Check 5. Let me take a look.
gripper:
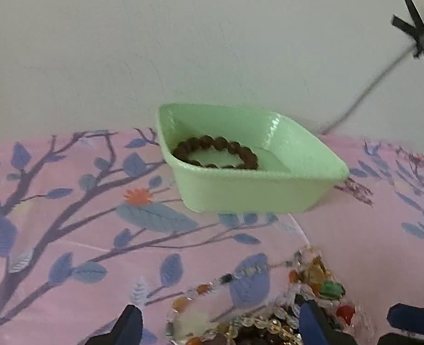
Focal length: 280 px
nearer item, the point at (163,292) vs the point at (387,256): the point at (163,292)
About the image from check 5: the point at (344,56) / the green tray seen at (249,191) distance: 286 millimetres
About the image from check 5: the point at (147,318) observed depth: 151 millimetres
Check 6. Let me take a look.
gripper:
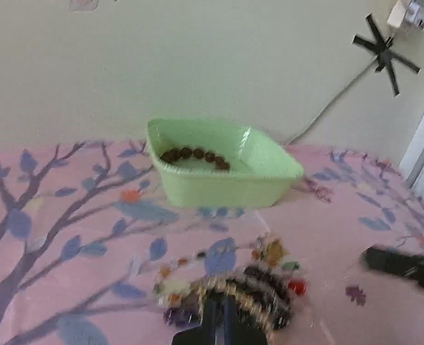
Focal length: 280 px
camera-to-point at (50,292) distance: 179 millimetres
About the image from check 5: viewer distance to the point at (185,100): 349 millimetres
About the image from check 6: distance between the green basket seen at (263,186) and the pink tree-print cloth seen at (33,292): 247 millimetres
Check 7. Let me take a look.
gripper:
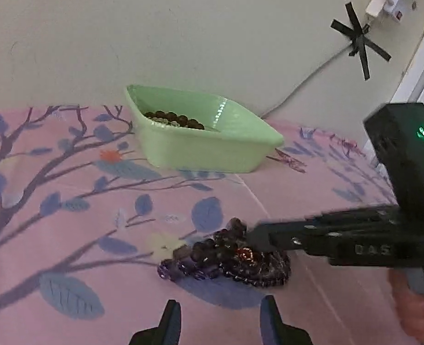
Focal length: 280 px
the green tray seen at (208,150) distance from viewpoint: 294 millimetres
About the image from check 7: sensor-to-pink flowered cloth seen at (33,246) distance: 163 millimetres
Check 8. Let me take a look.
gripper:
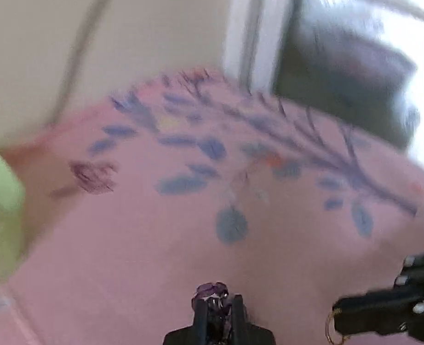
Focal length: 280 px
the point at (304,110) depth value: 453 millimetres
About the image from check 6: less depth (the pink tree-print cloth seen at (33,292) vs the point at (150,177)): the pink tree-print cloth seen at (33,292)
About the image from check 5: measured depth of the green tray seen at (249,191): 229 millimetres
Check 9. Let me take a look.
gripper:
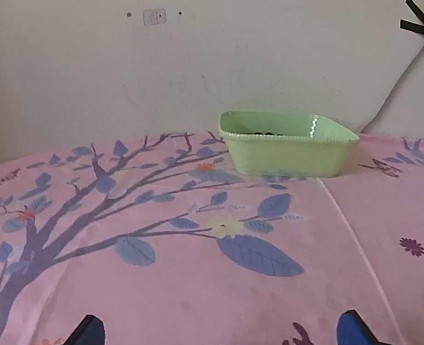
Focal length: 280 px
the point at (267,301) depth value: 167 millimetres
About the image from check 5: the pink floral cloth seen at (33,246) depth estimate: 182 millimetres
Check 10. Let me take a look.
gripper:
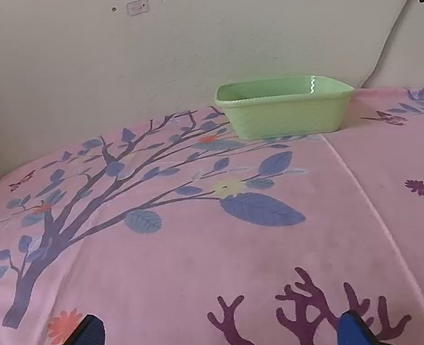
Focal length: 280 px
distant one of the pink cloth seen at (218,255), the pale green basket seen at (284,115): the pale green basket
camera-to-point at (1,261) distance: 234 millimetres
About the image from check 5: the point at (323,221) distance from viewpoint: 266 millimetres
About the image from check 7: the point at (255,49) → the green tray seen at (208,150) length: 240 millimetres
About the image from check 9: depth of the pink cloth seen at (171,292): 177 millimetres
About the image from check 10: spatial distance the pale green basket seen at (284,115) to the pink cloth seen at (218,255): 203 millimetres
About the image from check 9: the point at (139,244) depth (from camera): 226 millimetres
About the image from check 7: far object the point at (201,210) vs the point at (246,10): the point at (246,10)
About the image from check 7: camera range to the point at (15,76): 292 millimetres
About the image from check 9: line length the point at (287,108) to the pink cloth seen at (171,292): 382 millimetres
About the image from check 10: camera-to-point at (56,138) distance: 501 millimetres
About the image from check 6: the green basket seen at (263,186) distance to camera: 305 millimetres
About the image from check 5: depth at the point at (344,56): 362 millimetres
